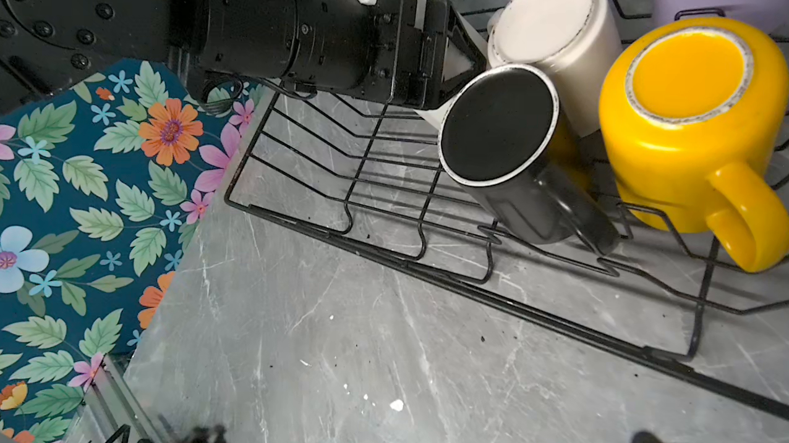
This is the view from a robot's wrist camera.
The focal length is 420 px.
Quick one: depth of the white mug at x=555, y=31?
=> about 10.6in
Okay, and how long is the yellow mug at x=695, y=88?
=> about 4.4in
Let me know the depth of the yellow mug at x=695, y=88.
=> about 7.6in
